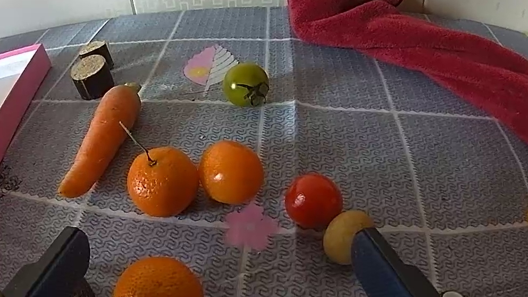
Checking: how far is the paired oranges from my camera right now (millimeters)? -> I'd estimate 175 mm.
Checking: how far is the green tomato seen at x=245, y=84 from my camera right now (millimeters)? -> I'd estimate 225 mm.
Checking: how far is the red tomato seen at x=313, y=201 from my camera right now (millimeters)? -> I'd estimate 156 mm.
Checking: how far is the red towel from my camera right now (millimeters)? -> I'd estimate 201 mm.
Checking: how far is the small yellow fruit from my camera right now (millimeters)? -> I'd estimate 141 mm.
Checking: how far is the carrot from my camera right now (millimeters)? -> I'd estimate 203 mm.
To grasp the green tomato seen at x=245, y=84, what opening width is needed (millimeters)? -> About 34 mm, judging by the image.
